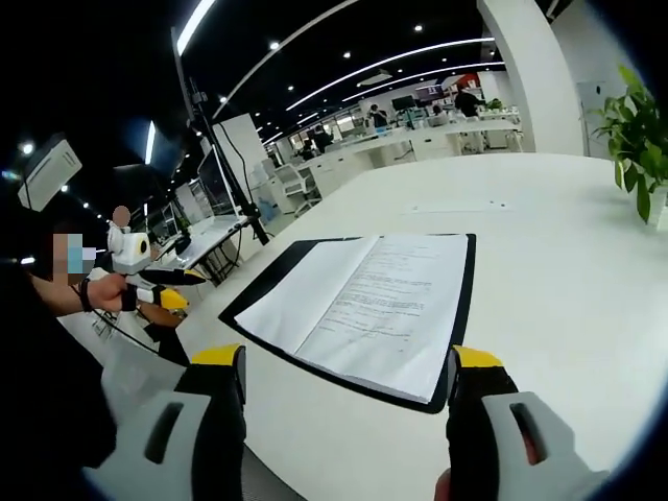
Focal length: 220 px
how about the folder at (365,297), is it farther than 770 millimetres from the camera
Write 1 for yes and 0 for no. 0
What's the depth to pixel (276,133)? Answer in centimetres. around 490.2 centimetres
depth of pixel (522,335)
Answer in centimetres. around 17.3 centimetres
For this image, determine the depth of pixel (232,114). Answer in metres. around 3.749 metres
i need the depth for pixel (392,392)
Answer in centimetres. around 18.8 centimetres
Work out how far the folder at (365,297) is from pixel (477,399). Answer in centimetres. around 25.4 centimetres
